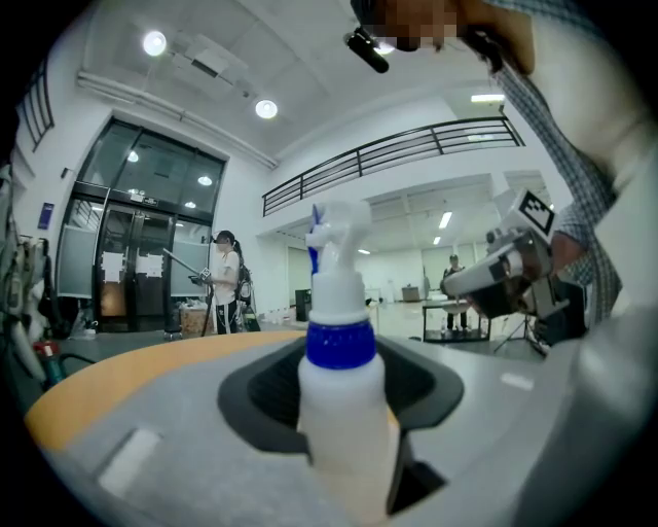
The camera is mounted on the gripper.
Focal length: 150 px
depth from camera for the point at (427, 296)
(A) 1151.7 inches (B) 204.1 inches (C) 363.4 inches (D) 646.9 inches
B
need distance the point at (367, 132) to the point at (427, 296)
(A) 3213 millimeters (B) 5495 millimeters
B
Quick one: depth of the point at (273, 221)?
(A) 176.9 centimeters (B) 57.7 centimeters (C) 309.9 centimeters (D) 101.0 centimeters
C
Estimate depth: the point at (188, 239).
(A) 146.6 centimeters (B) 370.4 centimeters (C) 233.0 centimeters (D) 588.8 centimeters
C
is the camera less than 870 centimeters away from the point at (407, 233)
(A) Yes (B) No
A
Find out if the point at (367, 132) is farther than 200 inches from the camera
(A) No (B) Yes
A
